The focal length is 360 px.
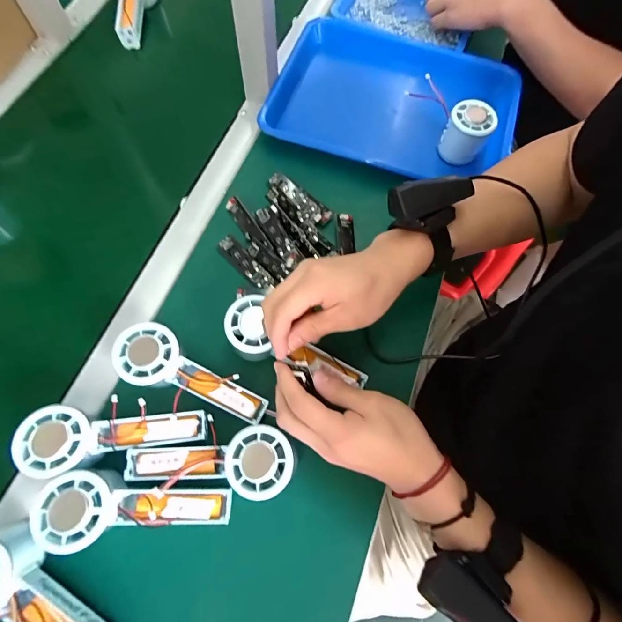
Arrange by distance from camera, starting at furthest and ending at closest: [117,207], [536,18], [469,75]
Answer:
[117,207] > [469,75] > [536,18]

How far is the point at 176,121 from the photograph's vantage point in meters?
0.80

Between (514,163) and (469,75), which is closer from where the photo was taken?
(514,163)

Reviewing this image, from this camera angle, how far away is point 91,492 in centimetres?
29.4

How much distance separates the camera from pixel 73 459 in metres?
0.30

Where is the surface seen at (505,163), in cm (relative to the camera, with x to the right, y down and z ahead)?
(19.6, -14.8, 36.1)

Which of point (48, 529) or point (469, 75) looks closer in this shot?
point (48, 529)

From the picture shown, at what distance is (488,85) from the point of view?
0.54 metres

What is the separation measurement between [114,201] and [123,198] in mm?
22

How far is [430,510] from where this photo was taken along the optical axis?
0.965 ft

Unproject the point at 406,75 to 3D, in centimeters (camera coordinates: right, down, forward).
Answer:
(15.1, -37.2, 56.5)

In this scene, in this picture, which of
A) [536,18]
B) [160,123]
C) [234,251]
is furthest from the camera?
[160,123]

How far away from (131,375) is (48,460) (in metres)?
0.09

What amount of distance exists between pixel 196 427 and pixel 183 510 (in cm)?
6.8

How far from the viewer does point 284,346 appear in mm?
301

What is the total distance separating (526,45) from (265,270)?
48.3cm

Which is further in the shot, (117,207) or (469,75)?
(117,207)

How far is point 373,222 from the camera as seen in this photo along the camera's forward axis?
501 millimetres

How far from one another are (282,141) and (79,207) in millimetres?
617

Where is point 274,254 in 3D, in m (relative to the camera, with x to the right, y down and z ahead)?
(-0.043, -0.067, 0.422)

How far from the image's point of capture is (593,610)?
0.838 feet

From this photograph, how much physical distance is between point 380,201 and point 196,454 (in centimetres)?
38.4

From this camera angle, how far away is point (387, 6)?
23.98 inches
